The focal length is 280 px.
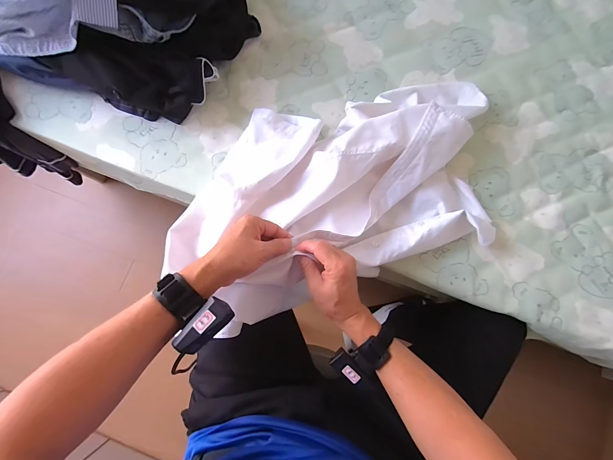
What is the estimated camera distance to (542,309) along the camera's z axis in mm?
506

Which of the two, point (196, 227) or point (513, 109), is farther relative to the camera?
point (513, 109)

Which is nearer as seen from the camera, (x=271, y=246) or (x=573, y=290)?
(x=271, y=246)

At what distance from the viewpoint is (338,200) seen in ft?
1.603

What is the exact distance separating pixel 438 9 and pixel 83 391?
890 mm

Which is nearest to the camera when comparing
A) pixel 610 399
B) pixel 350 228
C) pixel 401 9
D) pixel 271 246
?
pixel 271 246

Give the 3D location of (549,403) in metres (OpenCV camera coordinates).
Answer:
(0.977, 0.696, 1.113)

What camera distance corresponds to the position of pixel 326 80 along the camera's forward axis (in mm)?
591

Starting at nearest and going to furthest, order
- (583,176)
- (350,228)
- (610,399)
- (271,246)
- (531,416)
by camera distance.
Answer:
(271,246), (350,228), (583,176), (610,399), (531,416)

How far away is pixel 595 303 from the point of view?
1.672 feet

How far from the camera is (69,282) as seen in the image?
127.3 cm

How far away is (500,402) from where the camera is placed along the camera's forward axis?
4.209 feet

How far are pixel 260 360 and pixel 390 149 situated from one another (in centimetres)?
43.5

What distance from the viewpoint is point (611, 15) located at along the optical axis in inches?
24.32

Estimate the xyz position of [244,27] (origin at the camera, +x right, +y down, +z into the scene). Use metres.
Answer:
(-0.128, -0.417, 0.570)

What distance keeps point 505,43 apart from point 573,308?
569 millimetres

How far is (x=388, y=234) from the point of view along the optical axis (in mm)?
506

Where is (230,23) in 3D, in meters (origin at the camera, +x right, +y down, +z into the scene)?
(-0.150, -0.411, 0.552)

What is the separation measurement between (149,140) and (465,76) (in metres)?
0.672

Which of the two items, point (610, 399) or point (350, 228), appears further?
point (610, 399)

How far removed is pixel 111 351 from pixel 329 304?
25.9cm

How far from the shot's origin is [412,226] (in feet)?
1.663

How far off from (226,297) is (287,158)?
0.251 meters
